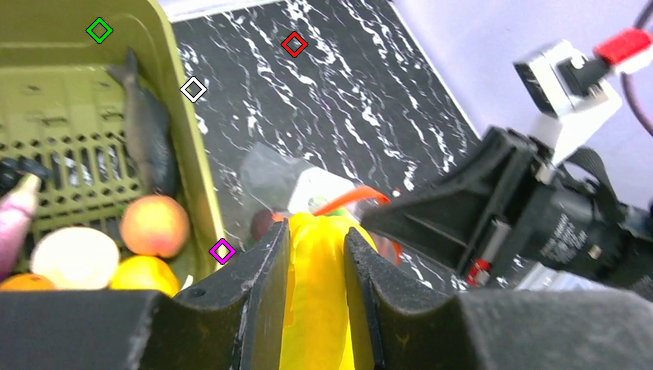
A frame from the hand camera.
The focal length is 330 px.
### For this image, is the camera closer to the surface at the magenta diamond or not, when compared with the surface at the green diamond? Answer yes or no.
Yes

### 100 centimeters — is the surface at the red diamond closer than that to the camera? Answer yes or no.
Yes

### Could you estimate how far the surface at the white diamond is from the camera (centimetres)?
52.3

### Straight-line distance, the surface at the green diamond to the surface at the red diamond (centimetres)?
32.6

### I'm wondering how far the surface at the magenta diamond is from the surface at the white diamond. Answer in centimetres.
32.5

